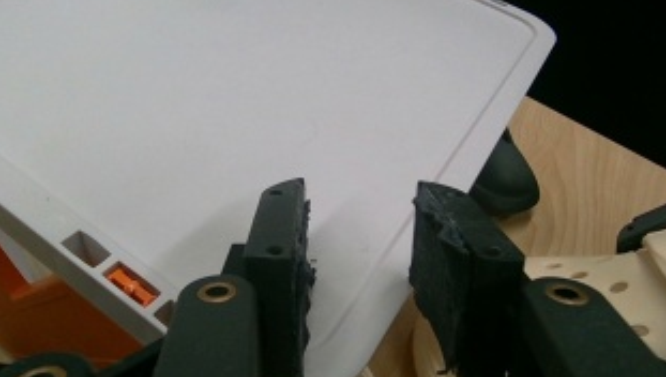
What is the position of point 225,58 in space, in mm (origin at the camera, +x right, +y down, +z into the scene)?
(-39, -46, 168)

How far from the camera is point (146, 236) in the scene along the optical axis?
0.365ft

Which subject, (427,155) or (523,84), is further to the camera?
(523,84)

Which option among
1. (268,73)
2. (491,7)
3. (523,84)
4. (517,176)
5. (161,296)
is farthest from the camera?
(517,176)

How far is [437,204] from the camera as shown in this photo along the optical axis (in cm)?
9.2

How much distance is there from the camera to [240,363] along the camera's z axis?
0.055 meters

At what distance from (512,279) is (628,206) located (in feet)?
1.491

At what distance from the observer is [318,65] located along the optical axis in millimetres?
178

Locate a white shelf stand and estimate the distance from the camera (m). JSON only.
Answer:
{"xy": [180, 97], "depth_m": 0.149}

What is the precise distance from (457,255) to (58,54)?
142mm

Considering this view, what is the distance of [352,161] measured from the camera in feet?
0.477

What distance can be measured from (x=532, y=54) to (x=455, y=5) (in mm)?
48

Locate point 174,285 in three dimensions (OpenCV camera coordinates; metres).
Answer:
(-0.033, 0.020, 0.094)

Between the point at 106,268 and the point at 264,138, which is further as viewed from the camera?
the point at 264,138

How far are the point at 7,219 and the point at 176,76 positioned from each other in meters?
0.071

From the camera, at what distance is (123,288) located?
0.090 metres

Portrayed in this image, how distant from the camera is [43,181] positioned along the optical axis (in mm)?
116

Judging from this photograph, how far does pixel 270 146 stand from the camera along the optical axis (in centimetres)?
14.3
